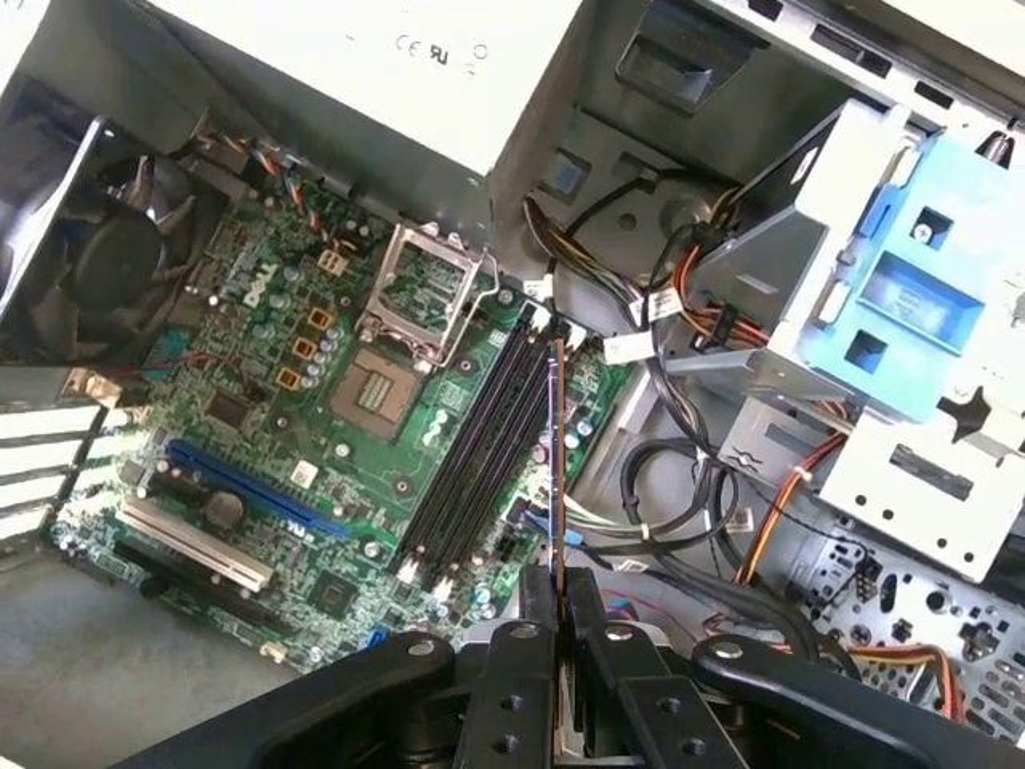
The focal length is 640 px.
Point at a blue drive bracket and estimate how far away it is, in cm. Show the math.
Position in the image: (921, 289)
Edges: (857, 392), (980, 158)
Apparent size = √((980 − 857)² + (392 − 158)²) = 264 px
Physical size ≈ 8.1 cm
Distance from the camera = focal length × physical size ÷ apparent size = 640 × 8.1 ÷ 264 = 19.6 cm
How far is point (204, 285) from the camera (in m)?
0.345
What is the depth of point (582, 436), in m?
0.347
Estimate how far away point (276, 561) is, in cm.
34.8
